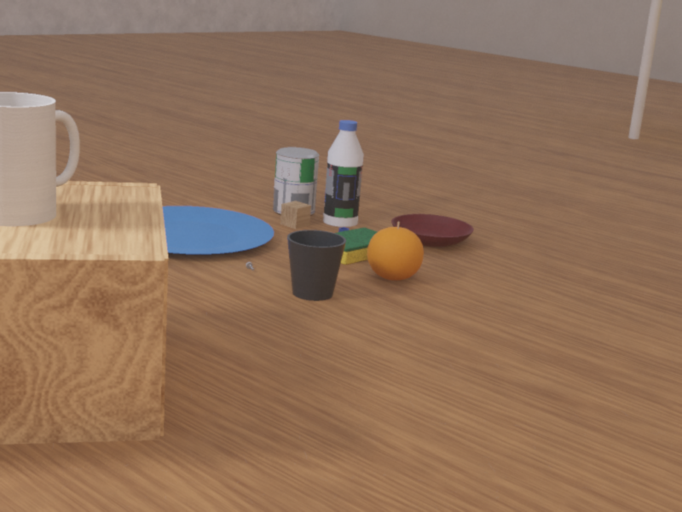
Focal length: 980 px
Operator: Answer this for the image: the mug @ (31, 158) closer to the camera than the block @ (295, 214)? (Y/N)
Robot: Y.
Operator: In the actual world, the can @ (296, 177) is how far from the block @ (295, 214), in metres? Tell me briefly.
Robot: About 0.08 meters.
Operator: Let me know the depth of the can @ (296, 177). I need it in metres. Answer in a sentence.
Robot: It's about 1.67 meters away.
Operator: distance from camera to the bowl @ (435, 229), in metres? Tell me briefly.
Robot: Looks like 1.66 meters.
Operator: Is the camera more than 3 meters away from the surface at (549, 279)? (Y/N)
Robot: N.
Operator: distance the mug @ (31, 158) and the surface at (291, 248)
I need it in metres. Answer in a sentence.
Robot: I get 0.44 meters.
